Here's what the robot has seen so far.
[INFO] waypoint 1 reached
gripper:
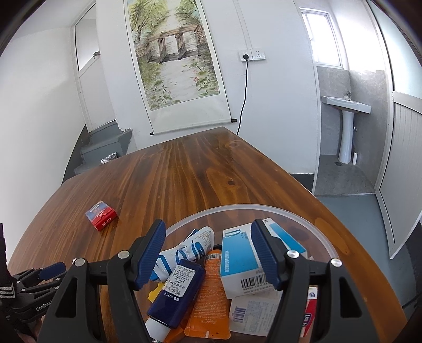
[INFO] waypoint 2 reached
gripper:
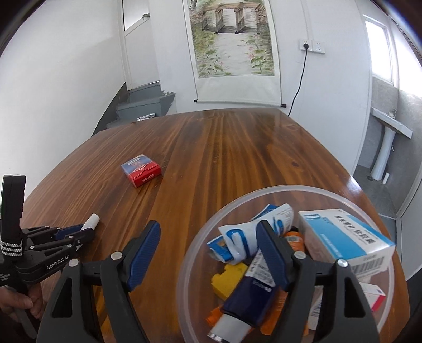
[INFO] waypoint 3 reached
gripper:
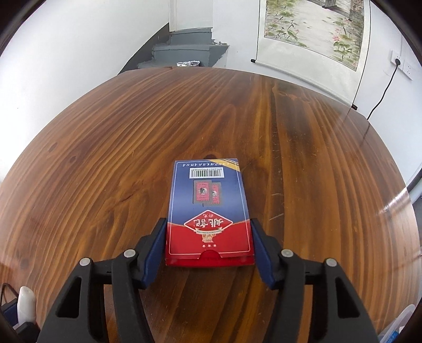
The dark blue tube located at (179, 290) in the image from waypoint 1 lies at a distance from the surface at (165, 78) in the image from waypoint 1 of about 135.7 cm.
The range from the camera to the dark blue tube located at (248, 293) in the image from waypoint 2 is 8.0 cm.
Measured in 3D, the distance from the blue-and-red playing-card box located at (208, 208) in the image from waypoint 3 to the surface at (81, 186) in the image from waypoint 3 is 14.1 cm.
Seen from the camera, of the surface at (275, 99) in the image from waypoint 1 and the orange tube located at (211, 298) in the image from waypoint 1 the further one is the surface at (275, 99) in the image from waypoint 1.
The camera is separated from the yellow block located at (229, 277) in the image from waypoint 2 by 10.9 cm.
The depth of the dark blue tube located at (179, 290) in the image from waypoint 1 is 11.1 cm.
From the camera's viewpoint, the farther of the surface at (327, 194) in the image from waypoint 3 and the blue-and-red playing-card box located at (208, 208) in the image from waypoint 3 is the surface at (327, 194) in the image from waypoint 3.
